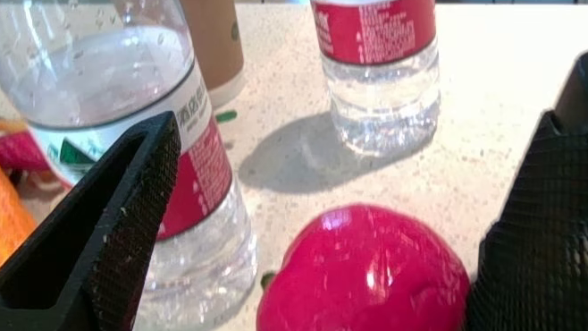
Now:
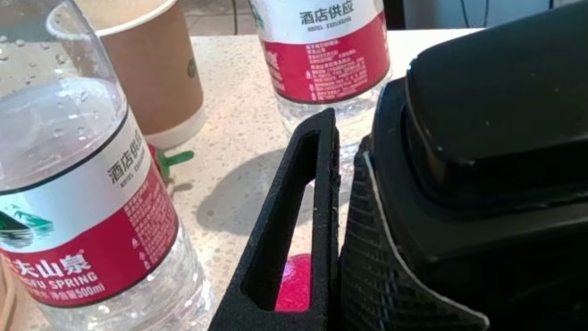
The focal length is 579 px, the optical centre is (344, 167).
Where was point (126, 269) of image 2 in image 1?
[186, 212]
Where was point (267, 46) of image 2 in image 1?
[318, 7]
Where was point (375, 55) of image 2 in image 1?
[424, 21]
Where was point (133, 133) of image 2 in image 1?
[199, 81]
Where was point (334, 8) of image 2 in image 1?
out of view
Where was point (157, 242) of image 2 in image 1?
[214, 189]
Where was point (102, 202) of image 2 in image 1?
hidden
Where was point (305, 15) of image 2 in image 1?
out of view
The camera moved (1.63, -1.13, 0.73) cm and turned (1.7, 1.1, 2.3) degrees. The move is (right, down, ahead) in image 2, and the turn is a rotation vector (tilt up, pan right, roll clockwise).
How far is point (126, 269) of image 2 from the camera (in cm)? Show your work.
In image 1: (186, 212)
Lens distortion: small
Corrected for the turn = (186, 212) rotated by (-1.7, -1.1, -2.3) degrees = (176, 236)
Parallax in x = 176 - 126 = 50 px
Pixels from centre = 176 - 344 = -168 px
Depth = (focal length · move right - pixels from centre · move ahead) / parallax = (579 · 1.63 - (-168) · 0.73) / 50 = (943.77 - (-122.64)) / 50 = 1066.41 / 50 = 21.3 cm
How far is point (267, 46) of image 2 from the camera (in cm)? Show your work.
In image 1: (318, 7)
Lens distortion: small
Corrected for the turn = (318, 7) rotated by (-1.7, -1.1, -2.3) degrees = (301, 27)
Parallax in x = 301 - 267 = 34 px
Pixels from centre = 301 - 344 = -43 px
Depth = (focal length · move right - pixels from centre · move ahead) / parallax = (579 · 1.63 - (-43) · 0.73) / 34 = (943.77 - (-31.39)) / 34 = 975.16 / 34 = 28.7 cm
